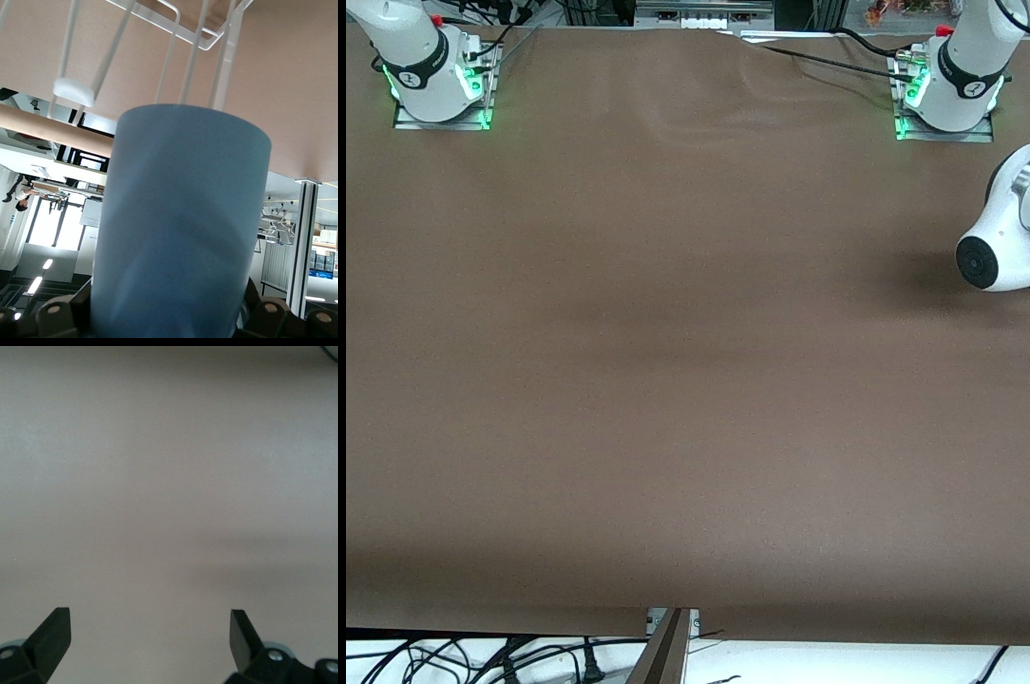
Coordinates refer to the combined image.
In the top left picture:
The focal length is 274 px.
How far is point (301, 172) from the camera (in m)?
0.786
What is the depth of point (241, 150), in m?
0.103
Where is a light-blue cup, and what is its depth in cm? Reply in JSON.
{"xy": [182, 225], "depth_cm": 9.7}
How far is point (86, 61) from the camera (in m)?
0.393
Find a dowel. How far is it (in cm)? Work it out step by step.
Location: (19, 117)
Endpoints: (33, 135), (39, 115)
Apparent size = sqrt((39 - 33)^2 + (135 - 115)^2) = 21 px
Physical size ≈ 1.3 cm
Depth = focal length * physical size / apparent size = 274 * 1.3 / 21 = 17.0 cm
